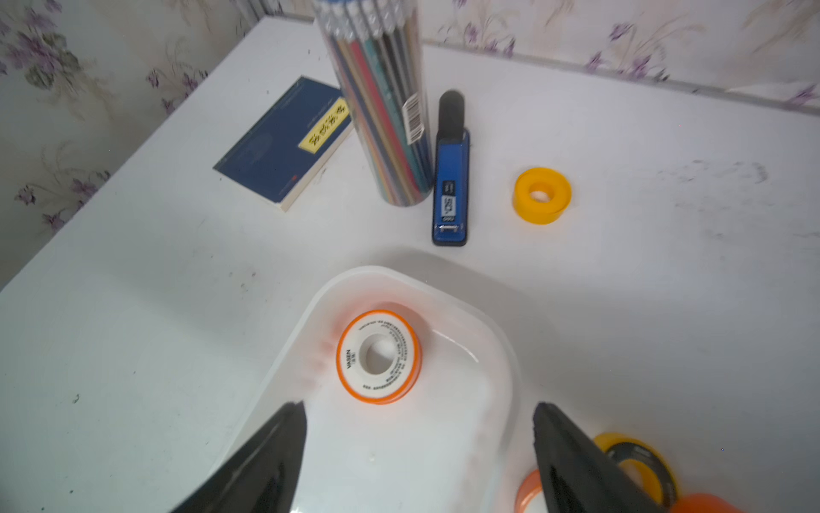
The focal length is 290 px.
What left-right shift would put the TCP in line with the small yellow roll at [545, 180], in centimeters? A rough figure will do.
Just about 14 cm right.
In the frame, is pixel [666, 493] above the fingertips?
No.
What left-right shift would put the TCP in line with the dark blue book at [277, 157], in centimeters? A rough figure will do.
Just about 18 cm left.
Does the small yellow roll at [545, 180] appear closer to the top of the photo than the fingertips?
Yes.
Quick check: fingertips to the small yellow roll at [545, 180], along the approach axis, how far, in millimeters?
242 mm from the fingertips.
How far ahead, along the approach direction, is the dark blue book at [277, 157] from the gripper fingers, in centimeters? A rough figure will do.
33 cm more.
